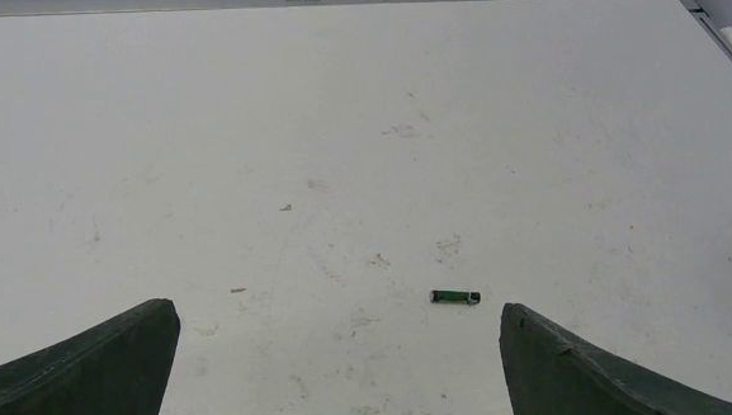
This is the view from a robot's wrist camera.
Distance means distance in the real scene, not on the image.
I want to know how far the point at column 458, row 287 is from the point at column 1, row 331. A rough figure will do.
36 cm.
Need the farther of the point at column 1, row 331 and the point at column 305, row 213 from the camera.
The point at column 305, row 213.
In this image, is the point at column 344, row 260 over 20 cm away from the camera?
Yes.
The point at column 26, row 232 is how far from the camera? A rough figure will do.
44 cm.
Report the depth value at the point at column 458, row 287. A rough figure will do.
48 cm.
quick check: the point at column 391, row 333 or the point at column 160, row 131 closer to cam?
The point at column 391, row 333.
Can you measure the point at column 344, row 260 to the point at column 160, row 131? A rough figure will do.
22 cm.
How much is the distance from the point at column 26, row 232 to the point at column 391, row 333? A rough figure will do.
31 cm.
